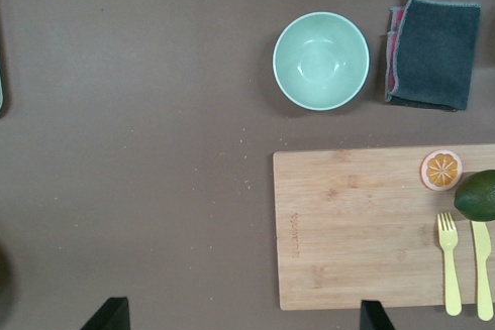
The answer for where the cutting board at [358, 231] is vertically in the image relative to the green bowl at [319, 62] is down.
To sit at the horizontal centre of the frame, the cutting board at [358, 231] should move left.
